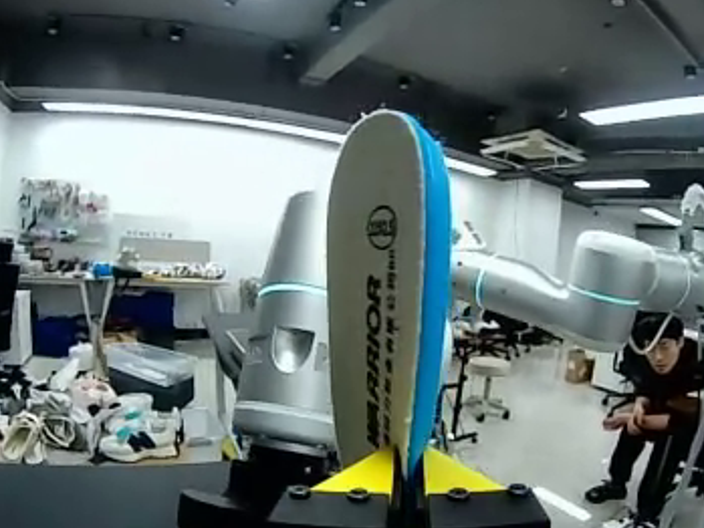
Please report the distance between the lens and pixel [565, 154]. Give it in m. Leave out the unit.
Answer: 4.780
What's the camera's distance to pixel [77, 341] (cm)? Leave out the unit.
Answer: 367.4
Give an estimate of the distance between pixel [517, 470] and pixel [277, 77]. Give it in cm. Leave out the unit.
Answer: 446.3
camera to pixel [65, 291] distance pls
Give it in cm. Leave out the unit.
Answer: 384.5
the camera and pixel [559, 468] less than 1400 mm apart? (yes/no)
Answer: no
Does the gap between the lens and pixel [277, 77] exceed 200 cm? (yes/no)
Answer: yes
